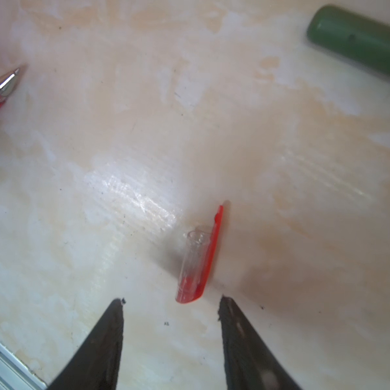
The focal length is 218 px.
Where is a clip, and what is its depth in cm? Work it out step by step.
Position in the image: (196, 263)
Edge pixels: (186, 251), (214, 256)
Span in the image = √((214 − 186)² + (256 − 251)²) = 28 px
True span ≈ 1.4 cm
Depth = focal length × true span / span in the image = 218 × 1.4 / 28 = 10.9 cm
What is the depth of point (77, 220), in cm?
13.2
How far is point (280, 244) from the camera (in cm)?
9.6
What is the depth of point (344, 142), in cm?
8.1
